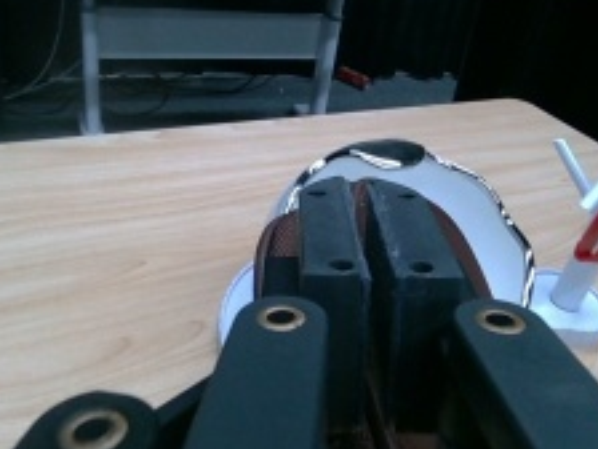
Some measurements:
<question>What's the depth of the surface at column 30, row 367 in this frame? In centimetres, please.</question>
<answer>30 cm.</answer>
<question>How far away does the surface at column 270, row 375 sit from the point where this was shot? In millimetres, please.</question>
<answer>62 mm.</answer>
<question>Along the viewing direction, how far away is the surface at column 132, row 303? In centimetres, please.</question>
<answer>34 cm.</answer>
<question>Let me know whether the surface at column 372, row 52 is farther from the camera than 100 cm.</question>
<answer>Yes.</answer>
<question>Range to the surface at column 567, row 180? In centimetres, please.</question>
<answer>56 cm.</answer>
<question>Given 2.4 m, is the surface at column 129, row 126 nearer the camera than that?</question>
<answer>Yes.</answer>
